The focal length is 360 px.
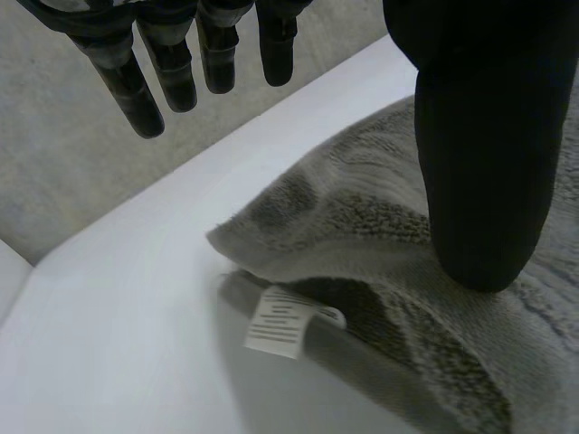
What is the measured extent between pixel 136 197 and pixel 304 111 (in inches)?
11.61

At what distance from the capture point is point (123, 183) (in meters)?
0.556

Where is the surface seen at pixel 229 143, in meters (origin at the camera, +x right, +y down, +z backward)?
(-0.097, -0.122, -0.564)

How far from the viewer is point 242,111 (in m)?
0.583

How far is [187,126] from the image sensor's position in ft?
1.838

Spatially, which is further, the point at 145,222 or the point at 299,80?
the point at 299,80

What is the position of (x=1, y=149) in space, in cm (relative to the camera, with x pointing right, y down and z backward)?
(-39.7, -9.7, -48.4)

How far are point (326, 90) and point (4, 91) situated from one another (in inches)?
17.45

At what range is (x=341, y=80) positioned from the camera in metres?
0.556

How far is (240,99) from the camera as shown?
574mm

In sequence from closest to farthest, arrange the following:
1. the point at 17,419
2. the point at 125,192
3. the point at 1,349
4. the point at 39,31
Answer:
the point at 17,419
the point at 1,349
the point at 39,31
the point at 125,192

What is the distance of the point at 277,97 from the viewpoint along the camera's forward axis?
0.595 m

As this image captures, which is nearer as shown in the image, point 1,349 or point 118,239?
point 1,349

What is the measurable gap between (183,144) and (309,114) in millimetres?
207

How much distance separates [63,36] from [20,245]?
30.9 cm

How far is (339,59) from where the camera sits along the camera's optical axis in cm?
61.0

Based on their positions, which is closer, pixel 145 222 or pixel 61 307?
pixel 61 307

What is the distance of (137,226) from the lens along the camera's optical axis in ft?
1.583

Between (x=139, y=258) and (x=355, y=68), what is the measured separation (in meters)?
0.432

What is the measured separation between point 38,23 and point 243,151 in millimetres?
305

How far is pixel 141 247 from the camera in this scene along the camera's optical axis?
1.426 ft

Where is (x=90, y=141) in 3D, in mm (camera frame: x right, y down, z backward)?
(-295, -116, -519)

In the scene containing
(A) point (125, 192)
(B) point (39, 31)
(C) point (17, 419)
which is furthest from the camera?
(A) point (125, 192)
